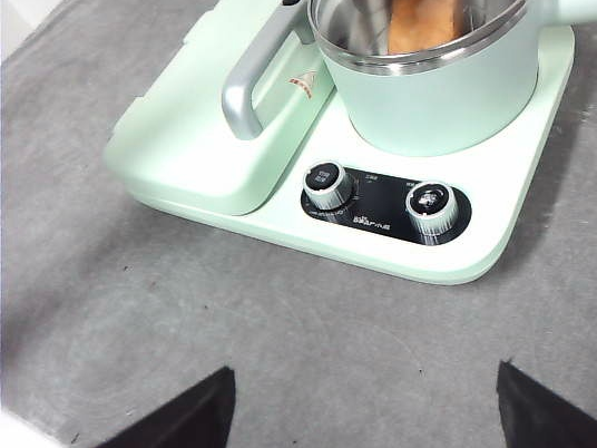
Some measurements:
Compared with the spot now at the image centre, does the potato at (x=423, y=20) slip out of the picture earlier or later when the camera turns left?
=> earlier
Which of the potato at (x=423, y=20) or the steamer at (x=429, y=101) leaves more empty space between itself and the top of the image?
=> the steamer
After mirroring the image left-to-right, is the steamer at (x=429, y=101) on the right or left side?
=> left
